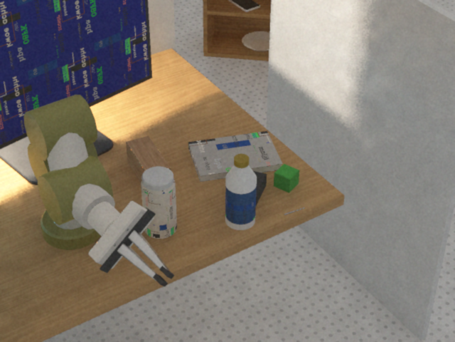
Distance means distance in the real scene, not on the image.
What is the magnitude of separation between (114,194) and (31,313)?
356 millimetres

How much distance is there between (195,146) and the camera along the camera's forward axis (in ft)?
6.488

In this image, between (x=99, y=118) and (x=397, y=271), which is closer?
(x=99, y=118)

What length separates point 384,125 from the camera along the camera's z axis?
87.98 inches

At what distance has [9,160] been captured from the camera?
6.377 ft

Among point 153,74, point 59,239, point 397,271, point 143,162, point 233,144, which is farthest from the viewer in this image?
point 397,271

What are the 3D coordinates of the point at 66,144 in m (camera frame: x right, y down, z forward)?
(-0.287, -0.047, 1.565)

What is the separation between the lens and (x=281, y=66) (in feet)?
8.382

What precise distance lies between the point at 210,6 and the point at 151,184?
195.6 centimetres

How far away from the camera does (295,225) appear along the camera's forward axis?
72.15 inches

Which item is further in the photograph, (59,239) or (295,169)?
(295,169)

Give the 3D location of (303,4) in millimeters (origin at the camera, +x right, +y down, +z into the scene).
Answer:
(205, -444, 2354)

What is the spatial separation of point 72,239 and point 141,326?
809 mm

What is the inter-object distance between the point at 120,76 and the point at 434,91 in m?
0.724

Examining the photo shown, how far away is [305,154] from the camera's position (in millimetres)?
2612

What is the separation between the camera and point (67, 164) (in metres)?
1.551

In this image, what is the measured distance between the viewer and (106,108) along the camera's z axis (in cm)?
212.2
